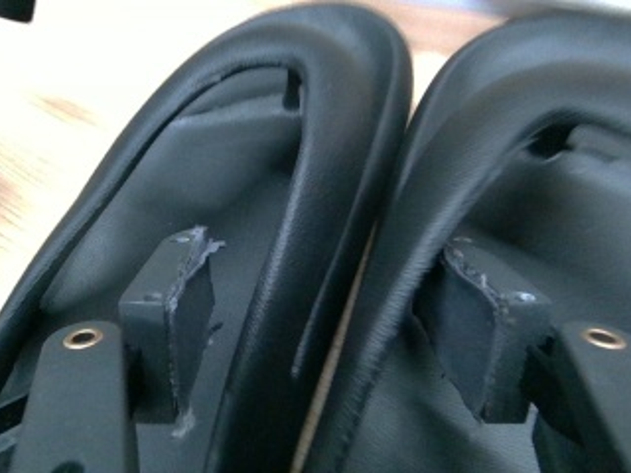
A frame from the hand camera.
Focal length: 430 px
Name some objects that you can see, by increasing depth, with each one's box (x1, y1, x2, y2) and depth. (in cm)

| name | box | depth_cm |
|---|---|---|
| black plastic part | [10, 321, 138, 473] | 6.7 |
| black plastic part | [120, 227, 219, 422] | 8.7 |
| black plastic part | [414, 238, 550, 424] | 9.3 |

